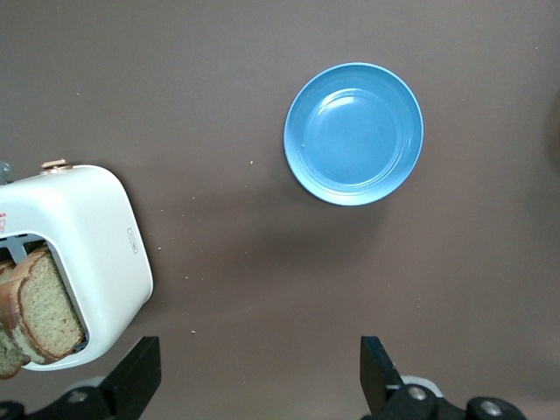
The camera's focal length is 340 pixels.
Judging by the camera image, is 'the gripper is not to the right of the toaster' false or true? Answer: False
From the camera's view, which side of the gripper is the toaster on, right or left? Answer: Left
